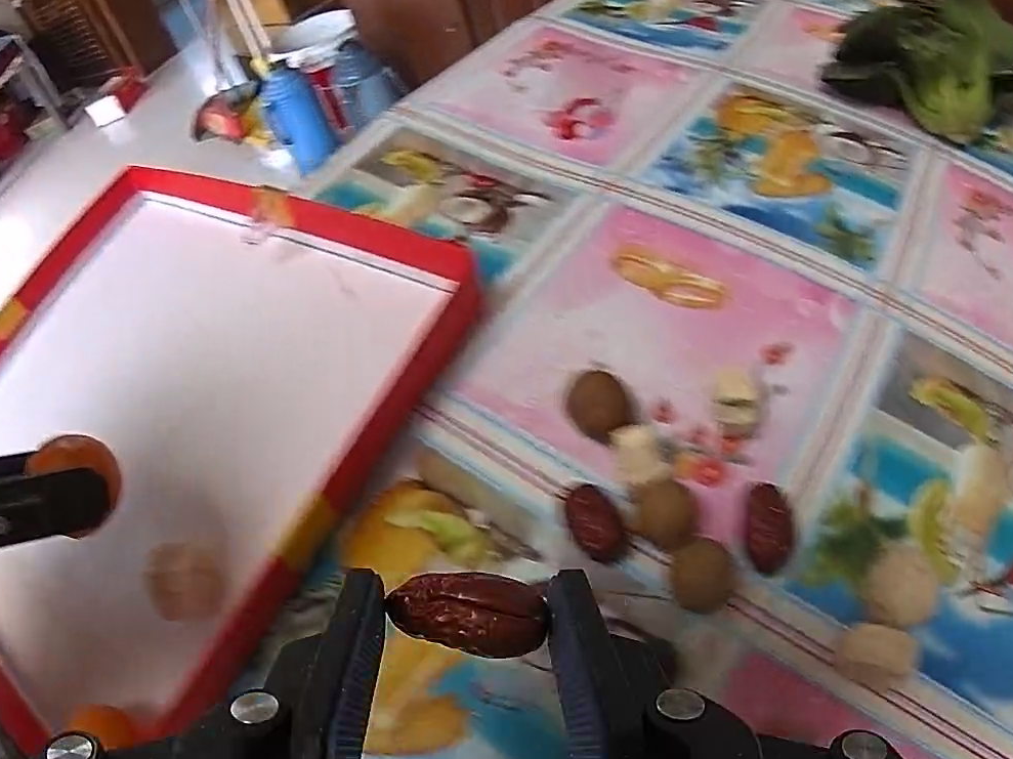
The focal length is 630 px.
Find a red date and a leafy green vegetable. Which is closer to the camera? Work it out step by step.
Red date: pixel (467, 615), depth ≈ 11.6 cm
Leafy green vegetable: pixel (946, 75), depth ≈ 22.6 cm
Depths: 11.6 < 22.6
Answer: red date
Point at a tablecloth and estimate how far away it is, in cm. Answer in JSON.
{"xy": [731, 295], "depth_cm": 24.1}
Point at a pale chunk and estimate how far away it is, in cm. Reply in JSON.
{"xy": [183, 582], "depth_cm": 19.6}
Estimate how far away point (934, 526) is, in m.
0.172
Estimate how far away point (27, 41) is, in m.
2.821
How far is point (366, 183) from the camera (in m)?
0.323
